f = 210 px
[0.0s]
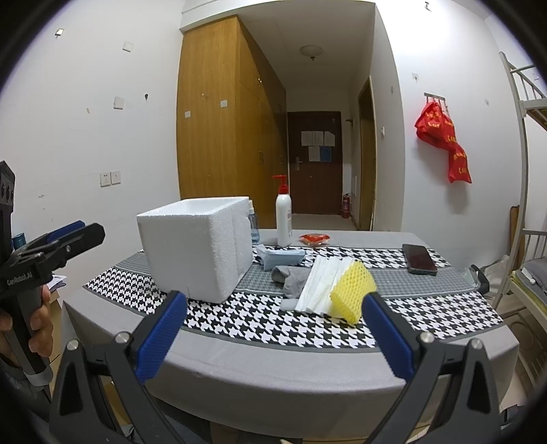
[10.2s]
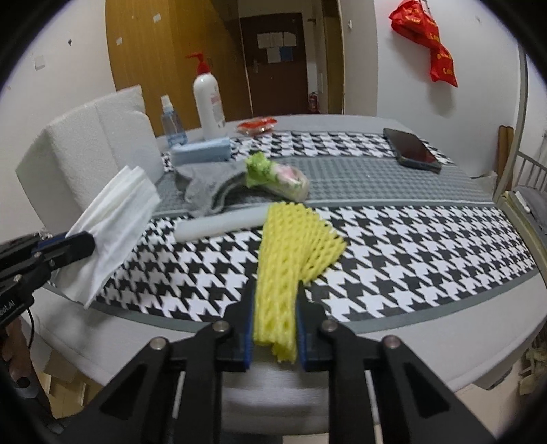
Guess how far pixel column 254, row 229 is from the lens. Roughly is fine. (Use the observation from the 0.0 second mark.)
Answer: about 25 inches
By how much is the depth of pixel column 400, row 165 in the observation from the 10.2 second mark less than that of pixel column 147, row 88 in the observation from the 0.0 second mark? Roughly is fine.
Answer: 34 inches
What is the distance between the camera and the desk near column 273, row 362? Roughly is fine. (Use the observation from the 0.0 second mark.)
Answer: about 9 inches
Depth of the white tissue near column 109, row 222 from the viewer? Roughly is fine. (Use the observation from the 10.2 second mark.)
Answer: about 4 inches
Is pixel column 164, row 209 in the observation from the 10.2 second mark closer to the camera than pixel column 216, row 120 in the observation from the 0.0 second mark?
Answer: yes
